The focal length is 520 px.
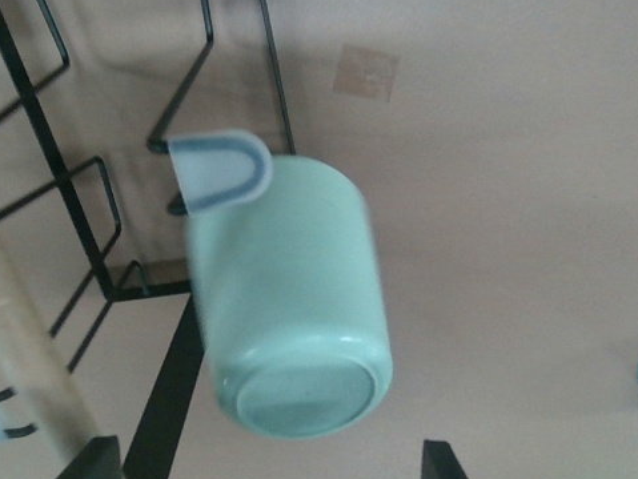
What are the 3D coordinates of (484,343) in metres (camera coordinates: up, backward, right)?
(-0.071, -0.345, 0.111)

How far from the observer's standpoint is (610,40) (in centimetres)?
26.3

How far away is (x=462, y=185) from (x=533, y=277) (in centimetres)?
8.0

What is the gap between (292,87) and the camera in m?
0.270

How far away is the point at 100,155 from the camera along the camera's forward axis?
0.283m

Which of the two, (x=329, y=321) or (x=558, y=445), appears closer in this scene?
(x=329, y=321)

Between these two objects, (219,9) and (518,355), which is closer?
(219,9)

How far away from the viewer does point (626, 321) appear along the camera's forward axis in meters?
0.339

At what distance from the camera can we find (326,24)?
0.258 m

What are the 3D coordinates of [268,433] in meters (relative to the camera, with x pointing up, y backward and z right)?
(-0.066, -0.173, -0.017)

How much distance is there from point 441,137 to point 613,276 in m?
0.147

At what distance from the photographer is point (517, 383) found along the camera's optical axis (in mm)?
361

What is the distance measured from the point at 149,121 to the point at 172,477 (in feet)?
0.925

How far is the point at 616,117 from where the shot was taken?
0.919ft

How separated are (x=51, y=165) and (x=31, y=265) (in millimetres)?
72

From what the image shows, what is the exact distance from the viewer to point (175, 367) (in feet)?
0.747

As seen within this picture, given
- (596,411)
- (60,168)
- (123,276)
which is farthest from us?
(596,411)

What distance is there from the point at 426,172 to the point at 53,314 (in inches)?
9.88

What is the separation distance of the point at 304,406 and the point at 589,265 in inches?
9.20

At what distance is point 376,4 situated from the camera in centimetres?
25.4

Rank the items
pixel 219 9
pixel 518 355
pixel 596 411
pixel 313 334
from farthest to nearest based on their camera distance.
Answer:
1. pixel 596 411
2. pixel 518 355
3. pixel 219 9
4. pixel 313 334

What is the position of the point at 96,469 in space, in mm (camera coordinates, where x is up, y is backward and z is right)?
(-60, -130, -58)

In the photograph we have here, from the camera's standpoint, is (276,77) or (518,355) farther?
(518,355)
